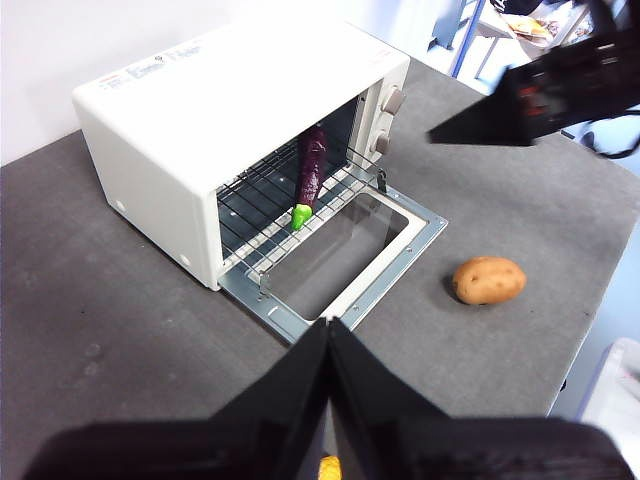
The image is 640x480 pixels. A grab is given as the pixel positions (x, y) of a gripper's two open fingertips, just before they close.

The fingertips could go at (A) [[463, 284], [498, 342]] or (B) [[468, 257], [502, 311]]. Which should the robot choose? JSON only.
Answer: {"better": "B", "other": "finger_hits_object"}

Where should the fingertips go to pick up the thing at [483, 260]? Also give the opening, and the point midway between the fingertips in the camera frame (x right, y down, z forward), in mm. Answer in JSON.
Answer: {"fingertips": [[456, 264], [517, 301]], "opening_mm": 90, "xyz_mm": [212, 56, 610]}

